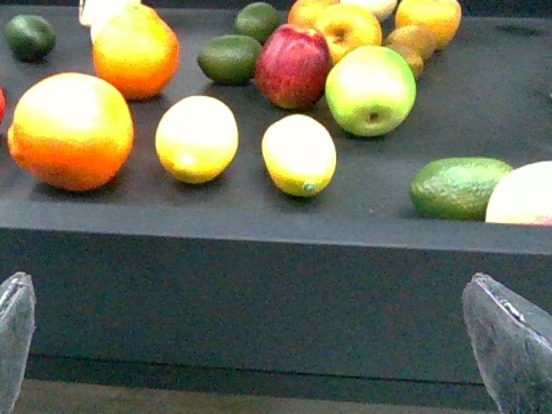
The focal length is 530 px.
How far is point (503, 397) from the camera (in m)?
0.088
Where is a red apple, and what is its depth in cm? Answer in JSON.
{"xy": [292, 66], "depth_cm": 54.2}
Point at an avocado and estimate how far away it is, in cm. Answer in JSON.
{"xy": [459, 187], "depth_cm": 37.2}
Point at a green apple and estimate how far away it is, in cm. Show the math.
Pixel: (368, 88)
Opposite edges: (335, 119), (407, 62)
Span in the image = sqrt((407 - 335)^2 + (119 - 62)^2) = 92 px
Actual span ≈ 9.2 cm
Depth = focal length * actual span / span in the image = 530 * 9.2 / 92 = 53.0 cm
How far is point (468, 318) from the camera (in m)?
0.100
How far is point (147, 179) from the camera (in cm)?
44.9
